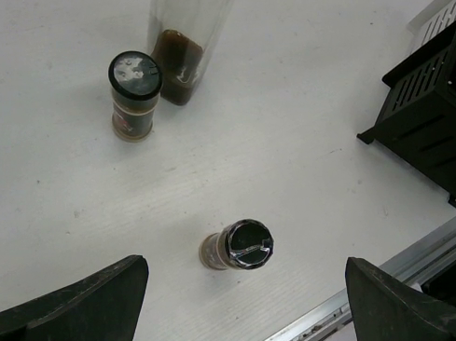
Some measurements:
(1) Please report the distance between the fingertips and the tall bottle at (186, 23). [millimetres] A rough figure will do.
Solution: Roughly 212 millimetres
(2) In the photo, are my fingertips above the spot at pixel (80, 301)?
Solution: Yes
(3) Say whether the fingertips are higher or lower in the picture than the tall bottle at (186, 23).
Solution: Lower
